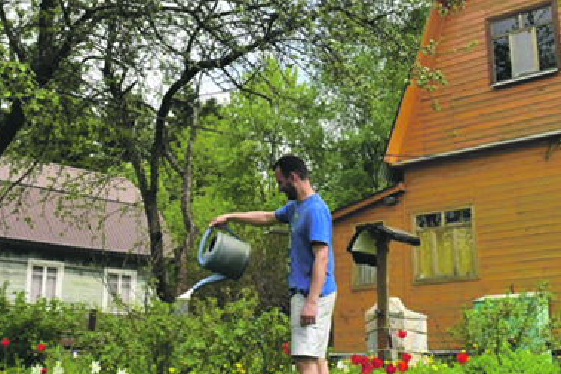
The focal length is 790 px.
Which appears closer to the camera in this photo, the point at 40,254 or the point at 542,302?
the point at 542,302

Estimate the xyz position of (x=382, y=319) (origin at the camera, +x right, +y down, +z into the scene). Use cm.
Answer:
(125, 162, 978)

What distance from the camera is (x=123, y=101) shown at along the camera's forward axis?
406 inches

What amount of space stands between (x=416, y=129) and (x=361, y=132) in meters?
15.7

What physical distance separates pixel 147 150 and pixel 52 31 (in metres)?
3.97

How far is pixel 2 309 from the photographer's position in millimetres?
14291

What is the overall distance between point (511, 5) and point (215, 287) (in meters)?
9.71

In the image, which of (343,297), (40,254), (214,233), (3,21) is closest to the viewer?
(214,233)

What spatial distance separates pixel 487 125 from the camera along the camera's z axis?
45.4 feet

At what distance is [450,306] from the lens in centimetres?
1386

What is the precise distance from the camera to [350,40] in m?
9.03

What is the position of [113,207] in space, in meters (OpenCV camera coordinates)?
(-6.37, 0.74, 31.07)

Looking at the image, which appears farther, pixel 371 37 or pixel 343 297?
pixel 343 297

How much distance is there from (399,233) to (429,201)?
4.54 metres

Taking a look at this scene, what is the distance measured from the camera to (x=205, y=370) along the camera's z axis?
5.45 metres

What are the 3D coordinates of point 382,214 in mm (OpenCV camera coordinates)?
(1974, 529, 15380)

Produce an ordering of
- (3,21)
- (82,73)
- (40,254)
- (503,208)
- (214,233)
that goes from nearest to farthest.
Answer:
1. (214,233)
2. (3,21)
3. (82,73)
4. (503,208)
5. (40,254)

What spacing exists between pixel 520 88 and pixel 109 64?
6988mm

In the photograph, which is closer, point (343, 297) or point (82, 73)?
point (82, 73)

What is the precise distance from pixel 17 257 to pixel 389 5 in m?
18.1

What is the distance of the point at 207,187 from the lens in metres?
32.9

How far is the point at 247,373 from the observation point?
5722 millimetres

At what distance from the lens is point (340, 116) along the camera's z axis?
32440 mm
